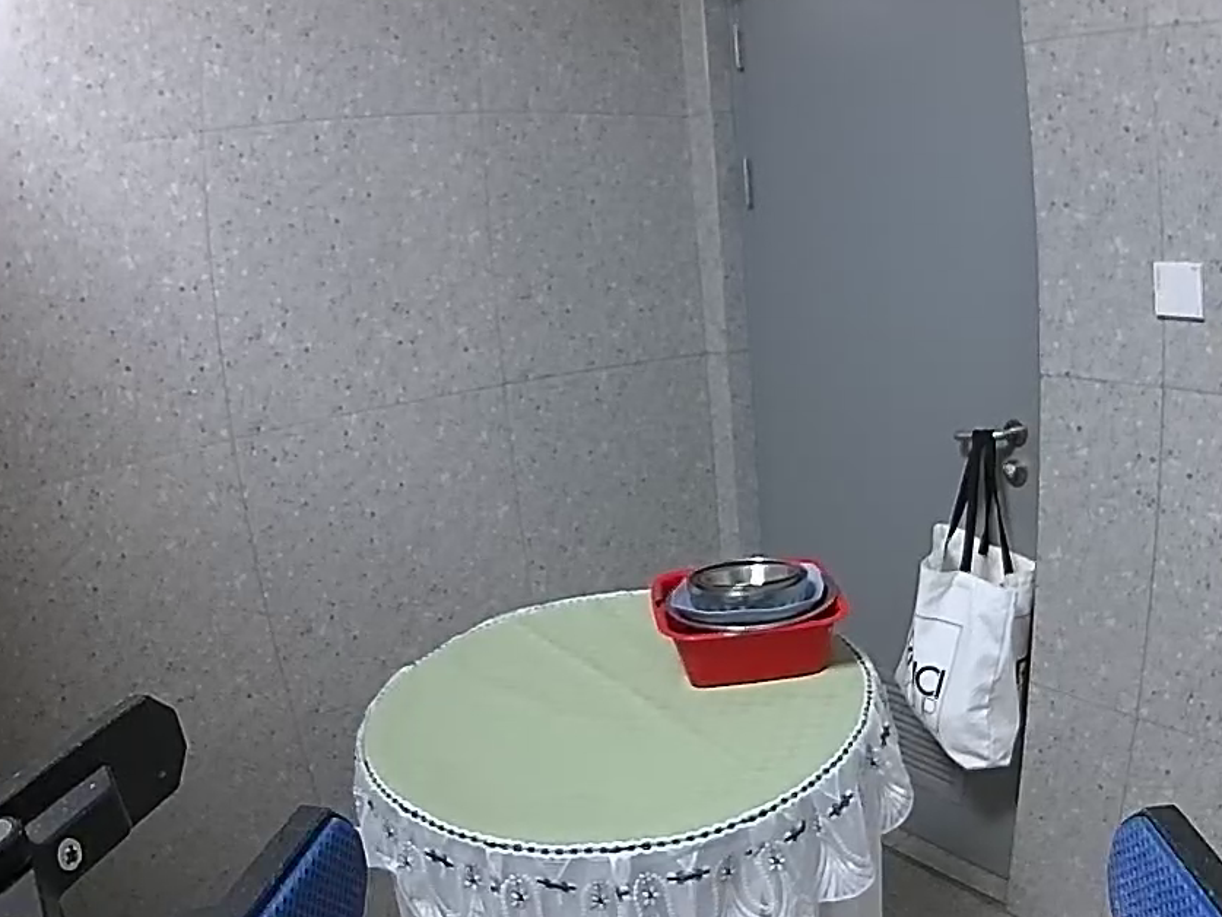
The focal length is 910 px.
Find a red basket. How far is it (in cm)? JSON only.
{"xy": [721, 656], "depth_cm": 101.3}
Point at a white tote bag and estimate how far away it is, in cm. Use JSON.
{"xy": [973, 611], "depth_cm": 159.5}
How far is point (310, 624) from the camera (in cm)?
166.9
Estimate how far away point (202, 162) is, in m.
1.338
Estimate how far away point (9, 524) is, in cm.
123.9
